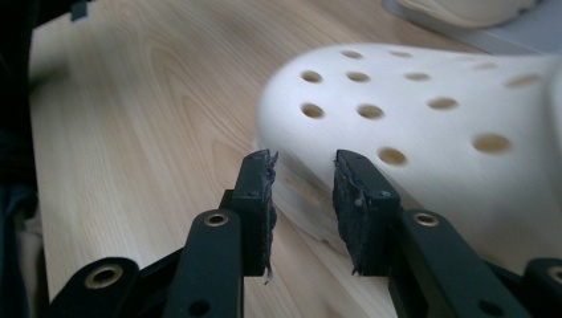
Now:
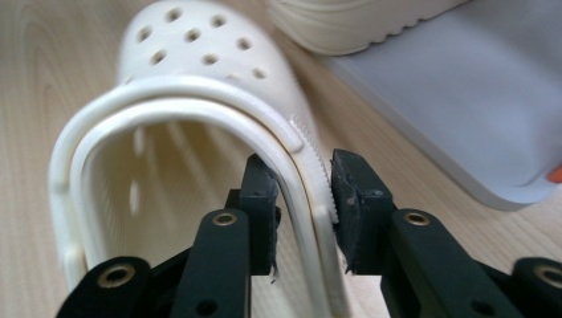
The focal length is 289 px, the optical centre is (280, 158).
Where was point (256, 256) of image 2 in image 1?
on the gripper
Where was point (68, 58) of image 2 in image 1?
[196, 72]
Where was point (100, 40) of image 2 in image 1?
[222, 52]
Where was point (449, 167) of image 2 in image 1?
out of view
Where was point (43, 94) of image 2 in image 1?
[181, 104]
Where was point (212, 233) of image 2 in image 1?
on the gripper
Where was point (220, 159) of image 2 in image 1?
hidden
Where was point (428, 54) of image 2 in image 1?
out of view
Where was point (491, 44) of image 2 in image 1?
out of view
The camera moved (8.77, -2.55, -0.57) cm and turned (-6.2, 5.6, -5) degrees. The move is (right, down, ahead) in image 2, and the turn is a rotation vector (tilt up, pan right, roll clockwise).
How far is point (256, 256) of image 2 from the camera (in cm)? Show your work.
In image 1: it moves with the camera, so can't triangulate
Estimated depth ≈ 7.7 cm
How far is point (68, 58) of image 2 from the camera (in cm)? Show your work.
In image 1: (196, 72)
Lens distortion: small
Without the rotation = (196, 72) rotated by (6.2, -5.6, 5) degrees = (170, 24)
Shift in x = 170 − 68 = 102 px
Pixels from centre = 170 − 280 = -110 px
Depth = (focal length × move right − pixels from centre × move ahead) / shift = (289 × 8.77 − (-110) × (-0.57)) / 102 = (2534.53 − 62.7) / 102 = 2471.83 / 102 = 24.2 cm
